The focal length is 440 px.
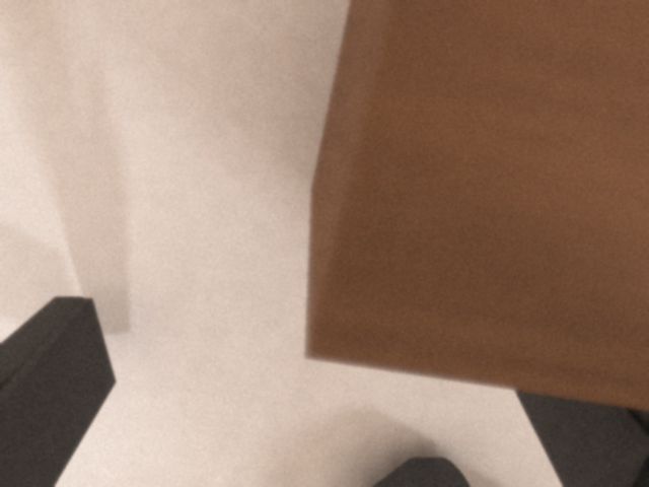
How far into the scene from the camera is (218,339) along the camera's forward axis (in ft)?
0.324

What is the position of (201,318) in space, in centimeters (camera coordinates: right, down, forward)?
(-2.7, 1.6, 9.6)

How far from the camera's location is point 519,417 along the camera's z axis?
11.2cm

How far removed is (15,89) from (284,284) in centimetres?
5.9

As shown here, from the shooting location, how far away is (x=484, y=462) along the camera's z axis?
0.120 meters

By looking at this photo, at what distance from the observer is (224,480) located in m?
0.121

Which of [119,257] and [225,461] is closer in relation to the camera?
[119,257]

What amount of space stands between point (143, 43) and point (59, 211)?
0.120 ft

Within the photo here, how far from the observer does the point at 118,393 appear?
10.6cm

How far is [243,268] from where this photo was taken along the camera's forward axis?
0.297 feet

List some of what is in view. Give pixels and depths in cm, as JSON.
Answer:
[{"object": "cube", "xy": [487, 197], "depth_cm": 3.3}]

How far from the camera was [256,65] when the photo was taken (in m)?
0.073

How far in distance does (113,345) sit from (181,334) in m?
0.016

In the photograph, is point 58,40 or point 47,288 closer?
point 58,40

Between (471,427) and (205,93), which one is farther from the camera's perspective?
(471,427)

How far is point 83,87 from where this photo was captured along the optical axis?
0.074 meters

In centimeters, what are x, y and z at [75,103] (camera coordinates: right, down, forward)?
(-4.3, -2.4, 7.5)
